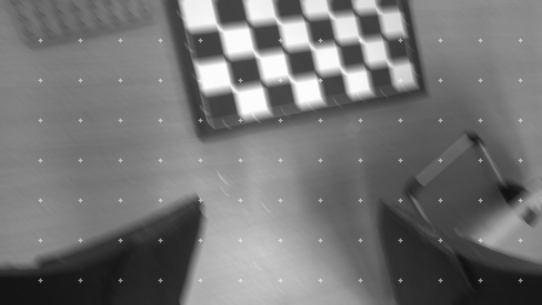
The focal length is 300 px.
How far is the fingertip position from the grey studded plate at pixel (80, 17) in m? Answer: Around 0.329 m
